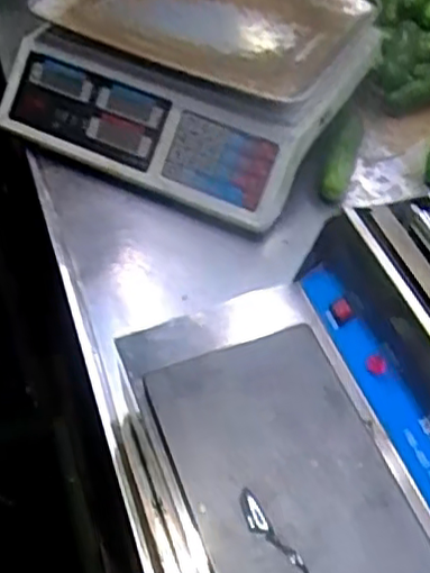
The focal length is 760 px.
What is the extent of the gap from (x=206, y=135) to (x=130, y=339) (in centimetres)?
31.5

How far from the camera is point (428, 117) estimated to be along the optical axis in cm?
94.1

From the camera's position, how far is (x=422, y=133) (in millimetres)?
923

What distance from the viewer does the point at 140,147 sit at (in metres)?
0.85

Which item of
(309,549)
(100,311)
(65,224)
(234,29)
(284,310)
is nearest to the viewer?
(309,549)

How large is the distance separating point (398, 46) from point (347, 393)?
623 millimetres

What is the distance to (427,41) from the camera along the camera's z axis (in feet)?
3.38

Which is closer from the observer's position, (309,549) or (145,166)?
(309,549)

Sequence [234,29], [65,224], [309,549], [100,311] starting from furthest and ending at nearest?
[234,29] → [65,224] → [100,311] → [309,549]

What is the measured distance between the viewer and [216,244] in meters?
0.79

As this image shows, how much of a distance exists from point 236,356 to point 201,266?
25.4cm

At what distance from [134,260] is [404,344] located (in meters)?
0.35

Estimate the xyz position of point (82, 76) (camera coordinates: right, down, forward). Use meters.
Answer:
(-0.152, -0.239, 0.892)

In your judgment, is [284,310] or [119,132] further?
[119,132]

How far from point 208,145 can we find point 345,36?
217 millimetres

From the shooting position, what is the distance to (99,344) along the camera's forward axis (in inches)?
28.49

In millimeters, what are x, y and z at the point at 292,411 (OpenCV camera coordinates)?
(52, 83, 498)

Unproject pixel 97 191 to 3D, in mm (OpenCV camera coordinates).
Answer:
(-131, -105, 856)

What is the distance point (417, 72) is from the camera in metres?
1.02

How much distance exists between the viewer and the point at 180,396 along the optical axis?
0.51 meters

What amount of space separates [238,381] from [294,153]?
0.35m

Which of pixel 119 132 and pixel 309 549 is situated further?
pixel 119 132

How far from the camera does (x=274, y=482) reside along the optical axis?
1.506 feet
